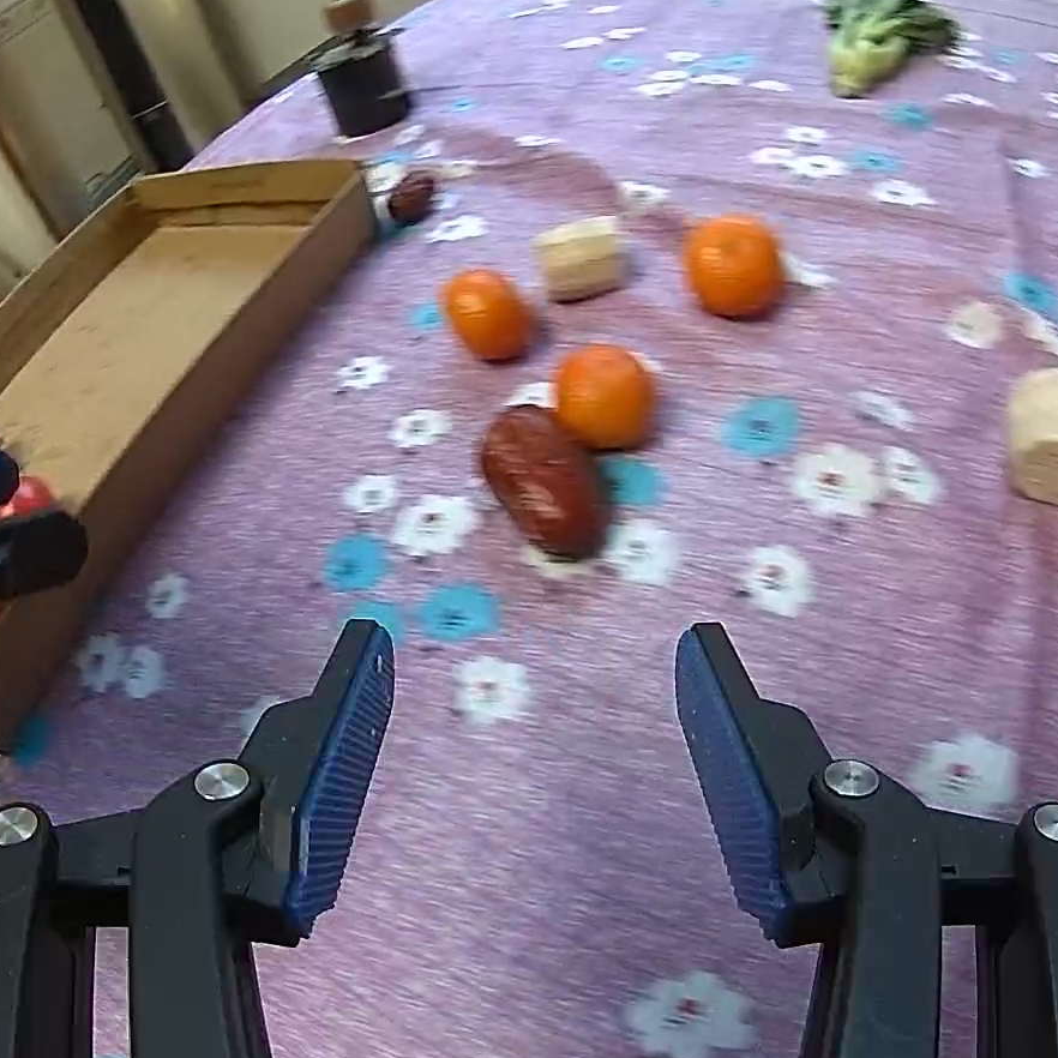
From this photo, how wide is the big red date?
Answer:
3.0 cm
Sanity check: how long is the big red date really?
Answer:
5.0 cm
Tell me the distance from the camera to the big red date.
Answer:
20.3 cm
